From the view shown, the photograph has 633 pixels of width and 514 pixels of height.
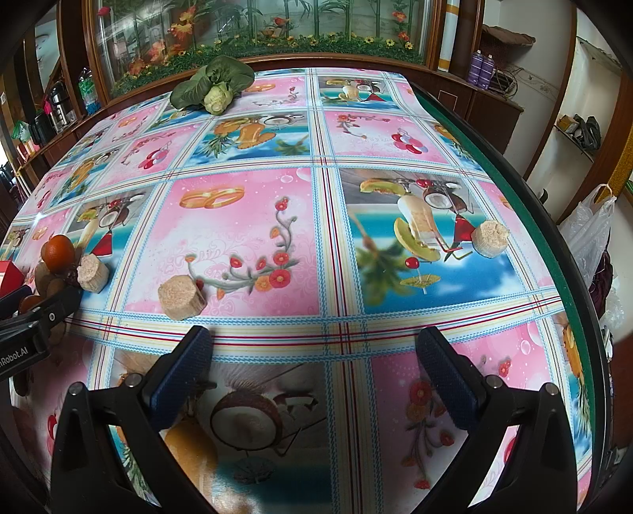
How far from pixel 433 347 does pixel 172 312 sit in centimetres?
12.7

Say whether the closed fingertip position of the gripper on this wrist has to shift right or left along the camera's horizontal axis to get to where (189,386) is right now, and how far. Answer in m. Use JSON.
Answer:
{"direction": "left", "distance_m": 0.051}

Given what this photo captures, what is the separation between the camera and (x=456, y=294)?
0.13 meters

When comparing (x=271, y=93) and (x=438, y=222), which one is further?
(x=271, y=93)

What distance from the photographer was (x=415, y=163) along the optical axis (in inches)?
8.15

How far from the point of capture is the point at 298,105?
295mm

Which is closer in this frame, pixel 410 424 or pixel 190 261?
pixel 410 424

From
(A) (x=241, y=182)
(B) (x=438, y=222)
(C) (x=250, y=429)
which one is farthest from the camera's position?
(A) (x=241, y=182)

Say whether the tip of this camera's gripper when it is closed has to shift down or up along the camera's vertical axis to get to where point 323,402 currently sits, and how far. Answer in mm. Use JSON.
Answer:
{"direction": "down", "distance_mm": 26}

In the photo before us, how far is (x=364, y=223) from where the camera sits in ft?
0.52

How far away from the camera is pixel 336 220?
6.25 inches

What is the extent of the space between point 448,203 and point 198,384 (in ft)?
0.69

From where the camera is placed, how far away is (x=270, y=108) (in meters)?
0.29

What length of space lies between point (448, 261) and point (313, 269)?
0.09m

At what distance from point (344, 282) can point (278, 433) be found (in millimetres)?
84

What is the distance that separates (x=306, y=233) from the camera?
0.15 m

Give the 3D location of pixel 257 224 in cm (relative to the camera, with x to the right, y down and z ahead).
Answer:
(-3.7, -2.4, 15.6)

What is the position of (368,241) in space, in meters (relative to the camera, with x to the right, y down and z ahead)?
(0.034, -0.012, 0.149)

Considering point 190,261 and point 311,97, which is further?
point 311,97

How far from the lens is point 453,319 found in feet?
0.38

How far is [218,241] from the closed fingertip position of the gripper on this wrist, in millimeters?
81

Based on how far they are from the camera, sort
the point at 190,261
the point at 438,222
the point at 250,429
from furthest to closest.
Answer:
the point at 438,222 > the point at 190,261 > the point at 250,429

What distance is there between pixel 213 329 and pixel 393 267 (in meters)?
0.11

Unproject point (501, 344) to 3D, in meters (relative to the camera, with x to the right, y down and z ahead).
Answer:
(0.110, 0.049, 0.105)

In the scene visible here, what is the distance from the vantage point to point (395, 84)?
34.7 cm

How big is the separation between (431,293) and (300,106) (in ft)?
0.99

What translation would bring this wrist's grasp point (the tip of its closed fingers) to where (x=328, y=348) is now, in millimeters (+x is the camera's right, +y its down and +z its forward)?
(6, 5, -19)
